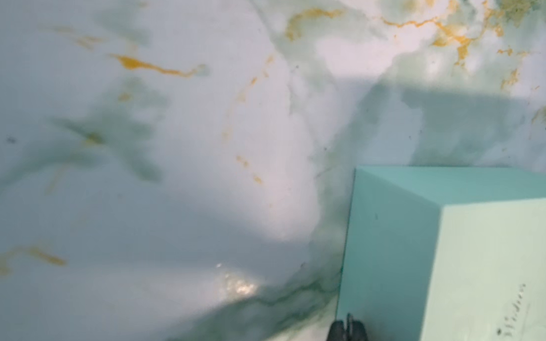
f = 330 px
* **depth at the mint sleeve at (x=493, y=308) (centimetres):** 9
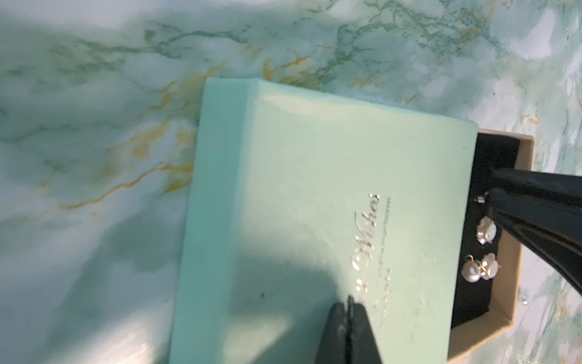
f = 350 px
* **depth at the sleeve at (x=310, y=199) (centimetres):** 9
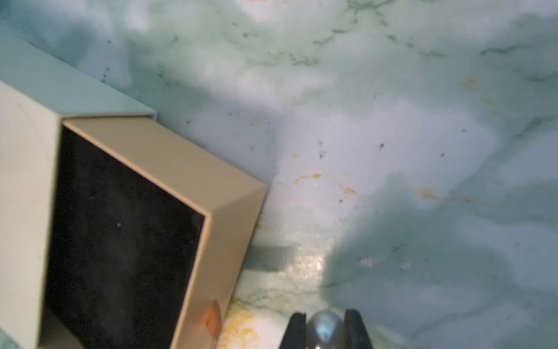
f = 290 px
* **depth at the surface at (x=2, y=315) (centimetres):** 13
